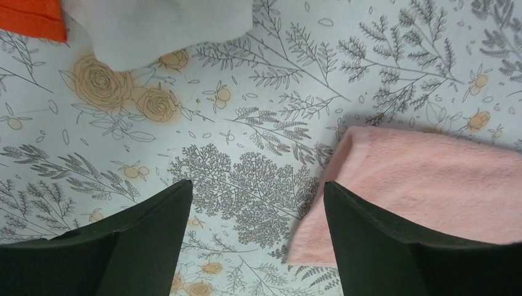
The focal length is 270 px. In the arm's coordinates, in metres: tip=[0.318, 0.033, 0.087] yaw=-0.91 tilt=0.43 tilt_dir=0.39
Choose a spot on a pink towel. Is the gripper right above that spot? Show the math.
Pink towel: pixel (442, 180)
Where the gripper would land: (247, 130)
Offset right in the image ≈ 0.197 m
Offset up in the image ≈ -0.062 m
Image right, in the arm's axes = (cos(yaw), sin(yaw)) = (cos(-0.91), sin(-0.91)) = (0.614, -0.790)
Image up, in the arm's axes = (-sin(yaw), cos(yaw)) = (0.790, 0.614)
Move = offset right × image right + offset up × image up = 0.197 × (0.614, -0.790) + (-0.062) × (0.790, 0.614) = (0.072, -0.194) m
Goal = tip + move = (0.318, 0.033) + (0.072, -0.194) = (0.390, -0.161) m
Distance to move = √(0.072² + (-0.194)²) = 0.207 m
Lined up (within 0.02 m)? 0.207 ≥ 0.02, so no
